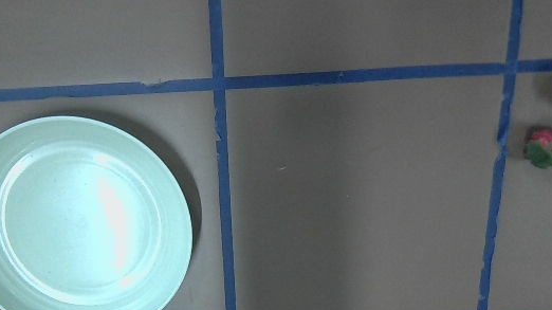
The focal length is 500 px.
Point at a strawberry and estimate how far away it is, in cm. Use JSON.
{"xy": [547, 145], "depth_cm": 39.3}
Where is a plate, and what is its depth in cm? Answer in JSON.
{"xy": [74, 219], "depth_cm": 42.9}
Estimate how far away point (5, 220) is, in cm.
42.6
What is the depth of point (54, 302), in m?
0.448
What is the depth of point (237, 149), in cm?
41.8
